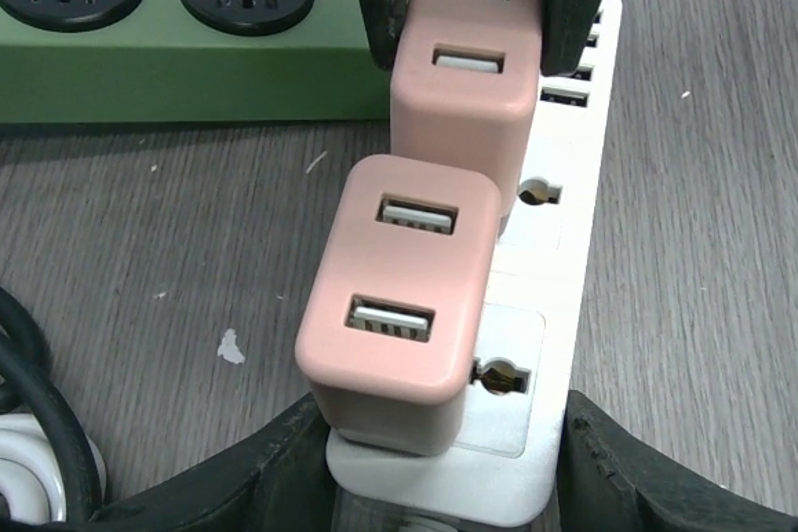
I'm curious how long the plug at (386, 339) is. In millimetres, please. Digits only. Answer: 49
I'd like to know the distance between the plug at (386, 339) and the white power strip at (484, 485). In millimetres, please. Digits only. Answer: 48
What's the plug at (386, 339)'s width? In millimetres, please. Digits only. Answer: 24
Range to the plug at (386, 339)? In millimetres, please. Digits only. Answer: 84
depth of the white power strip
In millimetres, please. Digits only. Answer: 119
